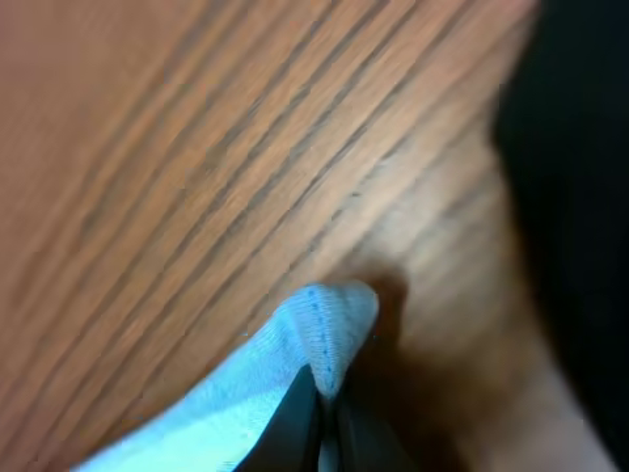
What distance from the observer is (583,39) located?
0.09 m

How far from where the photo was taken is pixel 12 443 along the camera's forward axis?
16.5cm

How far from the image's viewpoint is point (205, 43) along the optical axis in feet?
0.41

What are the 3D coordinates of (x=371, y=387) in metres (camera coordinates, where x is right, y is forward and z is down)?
(0.015, 0.114, 0.041)

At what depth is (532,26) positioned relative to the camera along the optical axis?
9.5 cm

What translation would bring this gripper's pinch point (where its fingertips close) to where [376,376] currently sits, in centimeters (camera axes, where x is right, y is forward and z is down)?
(1.4, 1.8, 0.3)

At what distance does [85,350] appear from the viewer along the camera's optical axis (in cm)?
14.9

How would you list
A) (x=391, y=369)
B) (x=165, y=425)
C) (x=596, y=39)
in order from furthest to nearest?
1. (x=165, y=425)
2. (x=391, y=369)
3. (x=596, y=39)

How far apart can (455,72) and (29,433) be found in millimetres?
191

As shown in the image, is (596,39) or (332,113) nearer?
(596,39)

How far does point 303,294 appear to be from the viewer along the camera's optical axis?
114 mm

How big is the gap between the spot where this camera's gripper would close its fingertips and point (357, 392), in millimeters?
19

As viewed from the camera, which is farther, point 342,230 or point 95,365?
point 95,365

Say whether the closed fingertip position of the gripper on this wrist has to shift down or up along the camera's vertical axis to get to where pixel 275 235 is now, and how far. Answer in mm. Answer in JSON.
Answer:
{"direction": "up", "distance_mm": 35}

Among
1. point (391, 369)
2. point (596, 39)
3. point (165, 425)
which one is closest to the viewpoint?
point (596, 39)

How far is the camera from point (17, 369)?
16.1cm

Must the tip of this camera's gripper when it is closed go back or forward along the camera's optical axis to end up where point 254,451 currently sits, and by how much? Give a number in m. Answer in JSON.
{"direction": "back", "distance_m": 0.036}

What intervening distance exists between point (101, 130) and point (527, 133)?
12.6 centimetres

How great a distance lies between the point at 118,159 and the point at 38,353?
0.08 m

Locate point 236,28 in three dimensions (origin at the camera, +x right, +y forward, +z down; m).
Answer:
(-0.022, 0.120, -0.059)

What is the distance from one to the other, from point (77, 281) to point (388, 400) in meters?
0.11

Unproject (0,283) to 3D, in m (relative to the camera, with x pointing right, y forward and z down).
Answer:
(-0.117, 0.161, 0.018)

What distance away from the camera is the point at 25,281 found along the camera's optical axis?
0.513ft

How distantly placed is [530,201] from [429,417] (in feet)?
0.20

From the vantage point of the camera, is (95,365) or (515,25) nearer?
(515,25)

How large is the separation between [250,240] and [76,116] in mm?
76

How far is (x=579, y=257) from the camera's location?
0.306 ft
